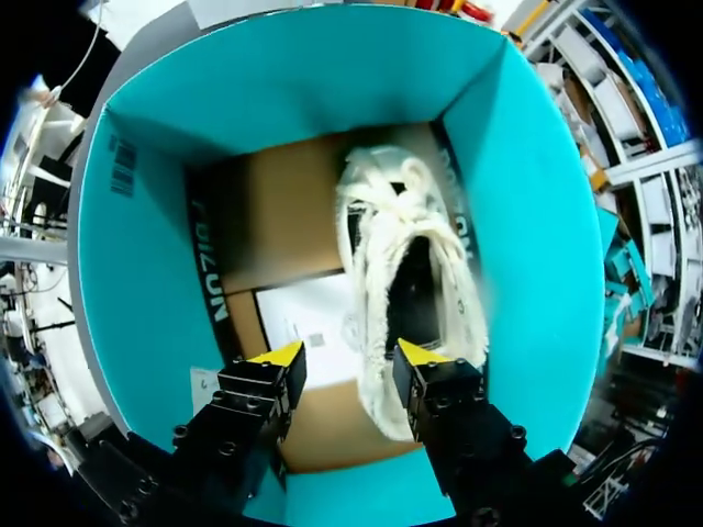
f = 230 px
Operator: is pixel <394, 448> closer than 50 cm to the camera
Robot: Yes
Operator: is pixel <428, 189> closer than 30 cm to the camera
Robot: Yes
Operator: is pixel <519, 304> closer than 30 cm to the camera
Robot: Yes
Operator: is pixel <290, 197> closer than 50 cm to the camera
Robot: Yes
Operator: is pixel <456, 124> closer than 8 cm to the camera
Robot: No
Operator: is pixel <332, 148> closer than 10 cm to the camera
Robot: No
